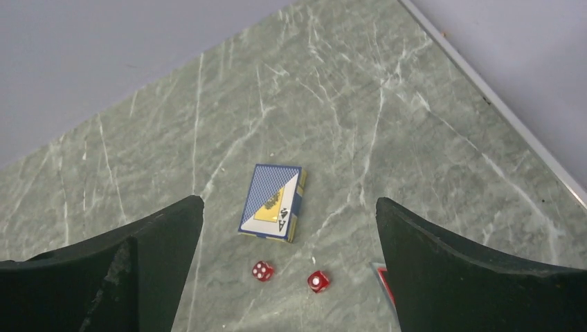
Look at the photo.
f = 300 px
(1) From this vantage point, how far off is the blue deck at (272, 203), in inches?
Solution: 14.3in
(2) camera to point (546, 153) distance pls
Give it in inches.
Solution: 12.2in
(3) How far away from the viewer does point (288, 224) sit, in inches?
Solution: 13.7in
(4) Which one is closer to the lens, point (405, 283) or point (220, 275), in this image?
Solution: point (405, 283)
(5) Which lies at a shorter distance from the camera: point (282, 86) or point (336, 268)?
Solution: point (336, 268)
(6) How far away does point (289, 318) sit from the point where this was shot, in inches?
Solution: 12.8in
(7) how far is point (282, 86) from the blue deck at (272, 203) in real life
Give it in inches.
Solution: 7.5in
